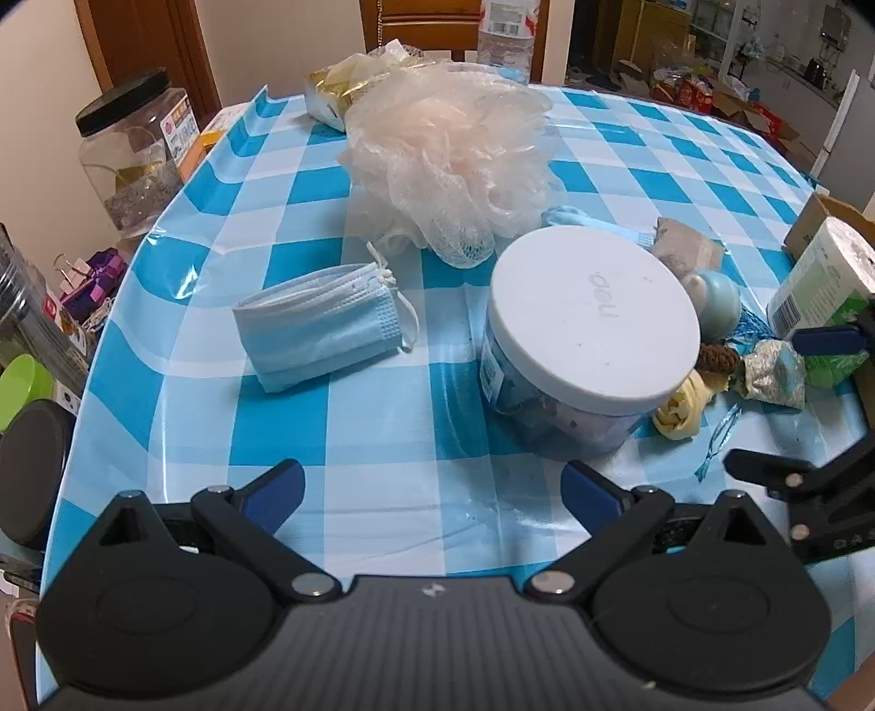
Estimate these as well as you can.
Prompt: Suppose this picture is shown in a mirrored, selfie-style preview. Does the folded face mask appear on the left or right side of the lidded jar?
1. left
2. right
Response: 2

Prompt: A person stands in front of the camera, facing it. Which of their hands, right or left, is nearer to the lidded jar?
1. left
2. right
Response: 1

